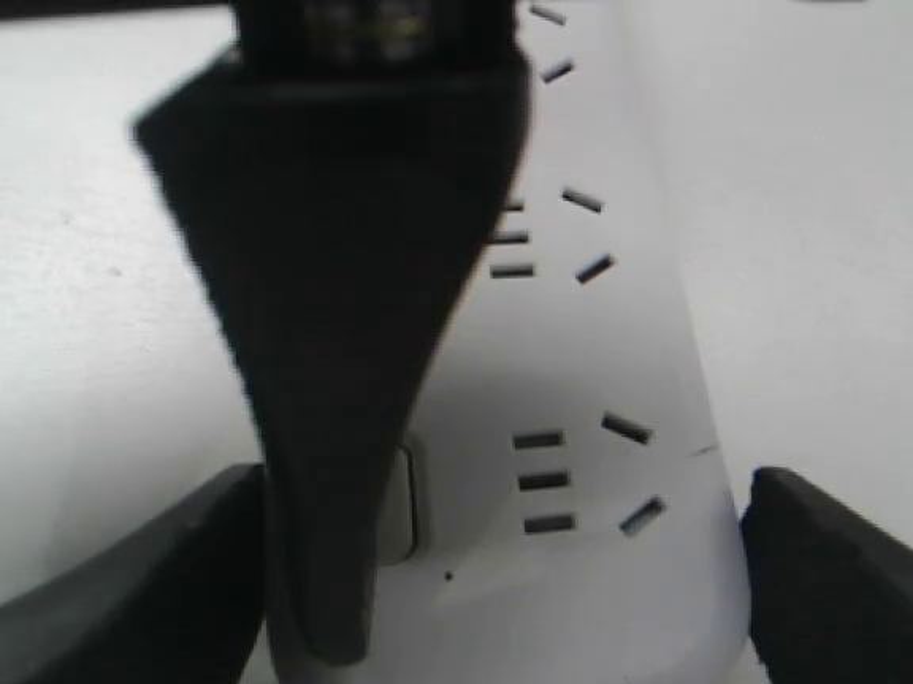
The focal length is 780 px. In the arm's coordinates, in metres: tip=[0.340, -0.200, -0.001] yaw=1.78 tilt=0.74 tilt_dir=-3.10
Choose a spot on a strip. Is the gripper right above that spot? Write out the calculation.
Strip: pixel (636, 602)
Going straight down, the gripper lands at: (515, 552)
Error right in the image ~ 0.016 m
Error up in the image ~ -0.008 m
Image right, in the arm's axes = (cos(yaw), sin(yaw)) = (cos(1.78), sin(1.78)) = (-0.208, 0.978)
Image up, in the arm's axes = (-sin(yaw), cos(yaw)) = (-0.978, -0.208)
Move = error right * image right + error up * image up = 0.016 * (-0.208, 0.978) + (-0.008) * (-0.978, -0.208) = (0.004, 0.017) m
New position = tip + move = (0.340, -0.200) + (0.004, 0.017) = (0.344, -0.183) m
Length of the move = sqrt(0.004**2 + 0.017**2) = 0.017 m
Lined up (within 0.02 m)? 0.017 < 0.02, so yes
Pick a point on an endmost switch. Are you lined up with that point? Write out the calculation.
Endmost switch: pixel (401, 504)
Going straight down, the gripper lands at: (515, 552)
Error right in the image ~ -0.017 m
Error up in the image ~ 0.005 m
Image right, in the arm's axes = (cos(yaw), sin(yaw)) = (cos(1.78), sin(1.78)) = (-0.208, 0.978)
Image up, in the arm's axes = (-sin(yaw), cos(yaw)) = (-0.978, -0.208)
Move = error right * image right + error up * image up = -0.017 * (-0.208, 0.978) + 0.005 * (-0.978, -0.208) = (-0.001, -0.018) m
New position = tip + move = (0.340, -0.200) + (-0.001, -0.018) = (0.339, -0.218) m
Length of the move = sqrt((-0.001)**2 + (-0.018)**2) = 0.018 m
Lined up (within 0.02 m)? 0.018 < 0.02, so yes
